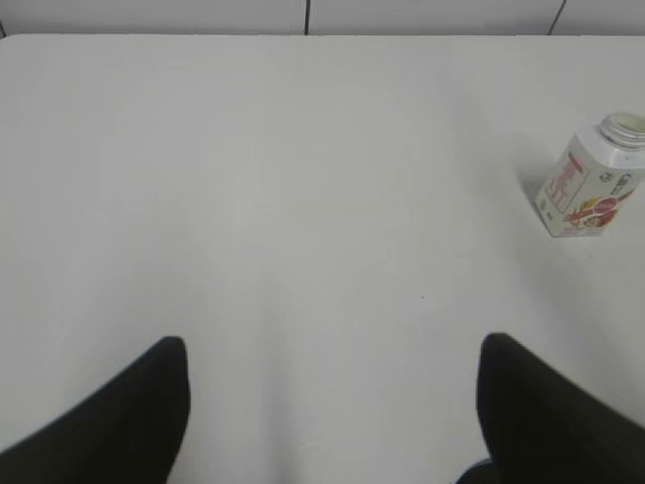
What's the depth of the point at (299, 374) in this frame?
328 millimeters.
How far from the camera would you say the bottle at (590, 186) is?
387 millimeters.
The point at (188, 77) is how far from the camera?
558 millimeters.
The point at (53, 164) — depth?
444 millimeters.
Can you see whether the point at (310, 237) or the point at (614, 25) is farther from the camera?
The point at (614, 25).
